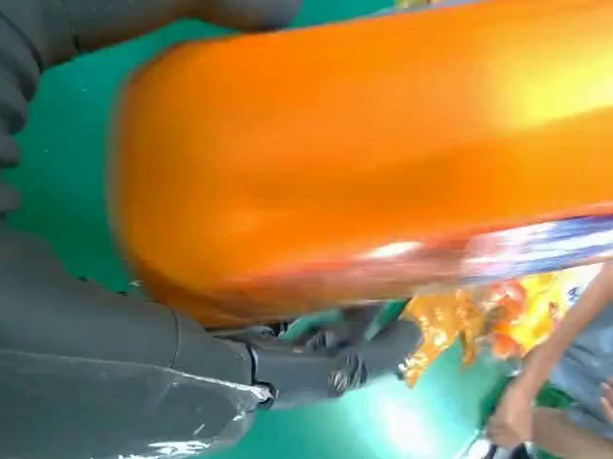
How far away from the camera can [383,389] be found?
18.05 inches

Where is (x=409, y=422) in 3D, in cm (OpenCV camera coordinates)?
(13.3, 25.0, 53.2)

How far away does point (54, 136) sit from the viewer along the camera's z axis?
0.616ft

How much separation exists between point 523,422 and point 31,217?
78.4 cm

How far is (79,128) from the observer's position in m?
0.193

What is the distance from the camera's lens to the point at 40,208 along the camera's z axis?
194 millimetres

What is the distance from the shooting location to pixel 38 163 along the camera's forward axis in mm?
188

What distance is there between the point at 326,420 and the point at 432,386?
19.7 cm

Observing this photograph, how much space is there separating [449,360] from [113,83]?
1.669 feet

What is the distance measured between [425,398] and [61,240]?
48.6cm

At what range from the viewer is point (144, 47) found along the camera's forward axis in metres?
0.199

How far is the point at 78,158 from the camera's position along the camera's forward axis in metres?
0.197

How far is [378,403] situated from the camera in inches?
18.21

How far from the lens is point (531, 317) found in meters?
0.521

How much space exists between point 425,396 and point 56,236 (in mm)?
485

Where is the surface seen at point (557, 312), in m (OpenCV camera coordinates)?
(0.325, 0.107, 0.531)

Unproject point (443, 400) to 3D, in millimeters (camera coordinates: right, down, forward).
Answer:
(193, 241, 579)
